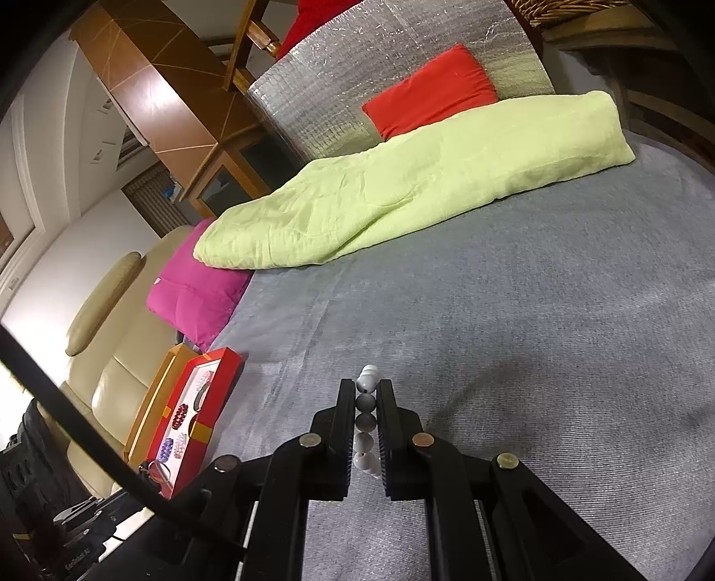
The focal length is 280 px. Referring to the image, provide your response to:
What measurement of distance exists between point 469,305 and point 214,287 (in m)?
0.613

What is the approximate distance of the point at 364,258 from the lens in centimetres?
40.8

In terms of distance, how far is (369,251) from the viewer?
16.36 inches

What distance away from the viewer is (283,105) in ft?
2.607

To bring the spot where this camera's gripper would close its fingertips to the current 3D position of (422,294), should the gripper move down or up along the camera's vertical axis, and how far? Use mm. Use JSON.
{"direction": "up", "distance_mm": 58}

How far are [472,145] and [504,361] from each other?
0.304m

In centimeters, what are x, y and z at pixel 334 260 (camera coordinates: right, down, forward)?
(-4.9, -9.6, 47.4)

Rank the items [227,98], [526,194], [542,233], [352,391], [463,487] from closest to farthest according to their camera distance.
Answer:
[463,487], [352,391], [542,233], [526,194], [227,98]

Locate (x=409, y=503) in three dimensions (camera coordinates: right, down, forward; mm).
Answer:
(30, 119, 143)

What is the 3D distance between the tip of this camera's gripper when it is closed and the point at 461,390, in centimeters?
8.7

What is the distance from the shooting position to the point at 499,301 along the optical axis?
0.691 ft

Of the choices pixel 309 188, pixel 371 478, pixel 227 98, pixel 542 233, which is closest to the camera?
pixel 371 478

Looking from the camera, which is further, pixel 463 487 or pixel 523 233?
pixel 523 233

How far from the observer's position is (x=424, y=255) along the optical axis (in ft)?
1.046

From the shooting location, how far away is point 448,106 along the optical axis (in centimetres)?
57.6

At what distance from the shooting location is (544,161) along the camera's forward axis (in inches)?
9.36

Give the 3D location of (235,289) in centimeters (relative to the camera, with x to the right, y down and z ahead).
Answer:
(-31.8, -6.4, 63.8)

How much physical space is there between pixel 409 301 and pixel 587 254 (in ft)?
0.609

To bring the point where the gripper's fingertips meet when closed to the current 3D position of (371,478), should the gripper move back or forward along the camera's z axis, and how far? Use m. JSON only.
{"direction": "forward", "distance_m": 0.042}

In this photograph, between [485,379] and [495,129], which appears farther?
[495,129]

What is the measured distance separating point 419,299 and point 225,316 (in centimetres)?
52.2

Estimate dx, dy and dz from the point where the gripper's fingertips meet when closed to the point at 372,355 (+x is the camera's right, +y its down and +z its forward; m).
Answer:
(0.008, 0.002, 0.128)

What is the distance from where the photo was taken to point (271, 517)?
48mm

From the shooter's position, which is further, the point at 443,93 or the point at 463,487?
the point at 443,93

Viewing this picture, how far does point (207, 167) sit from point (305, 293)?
87.5 centimetres

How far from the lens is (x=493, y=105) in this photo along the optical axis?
0.961 feet

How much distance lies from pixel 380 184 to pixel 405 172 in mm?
44
